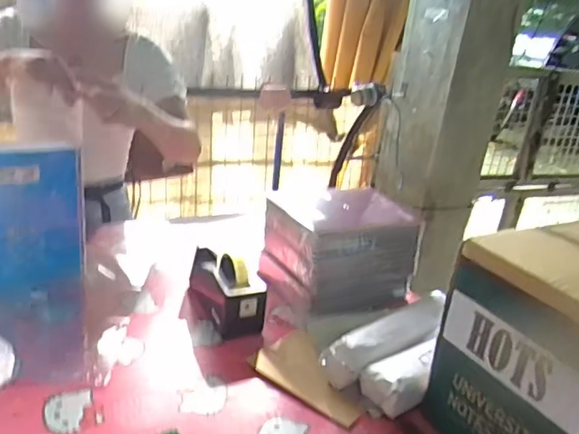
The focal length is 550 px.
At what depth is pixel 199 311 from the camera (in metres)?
1.002

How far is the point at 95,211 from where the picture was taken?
140.8 cm

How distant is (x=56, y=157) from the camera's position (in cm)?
99.4

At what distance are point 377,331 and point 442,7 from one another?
61.12 inches

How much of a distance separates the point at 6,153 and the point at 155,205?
109.7cm

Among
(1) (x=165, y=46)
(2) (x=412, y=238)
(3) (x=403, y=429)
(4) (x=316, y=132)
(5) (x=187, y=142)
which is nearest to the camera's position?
(3) (x=403, y=429)

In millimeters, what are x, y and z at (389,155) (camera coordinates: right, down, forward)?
(426, -264, 2361)

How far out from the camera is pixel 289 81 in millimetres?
2113

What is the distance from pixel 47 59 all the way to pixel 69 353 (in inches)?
21.63

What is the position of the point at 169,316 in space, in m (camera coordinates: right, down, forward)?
(-0.215, 0.177, 0.990)

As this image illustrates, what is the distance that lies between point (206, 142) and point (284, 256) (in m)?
1.116

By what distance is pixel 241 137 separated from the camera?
6.889 feet

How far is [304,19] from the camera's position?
2099 mm

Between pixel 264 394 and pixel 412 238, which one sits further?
pixel 412 238

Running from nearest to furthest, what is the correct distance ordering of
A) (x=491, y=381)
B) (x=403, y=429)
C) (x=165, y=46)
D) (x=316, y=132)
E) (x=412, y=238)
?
(x=491, y=381) < (x=403, y=429) < (x=412, y=238) < (x=165, y=46) < (x=316, y=132)

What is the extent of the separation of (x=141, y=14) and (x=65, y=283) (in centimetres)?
120.2

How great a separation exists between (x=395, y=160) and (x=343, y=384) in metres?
1.605

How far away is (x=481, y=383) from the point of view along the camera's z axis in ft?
2.367

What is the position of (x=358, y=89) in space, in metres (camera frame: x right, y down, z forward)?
(0.278, -0.511, 2.226)

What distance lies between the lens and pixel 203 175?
2.099 metres

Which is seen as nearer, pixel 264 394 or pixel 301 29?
pixel 264 394

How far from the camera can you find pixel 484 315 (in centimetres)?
70.4

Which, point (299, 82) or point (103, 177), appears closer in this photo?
point (103, 177)
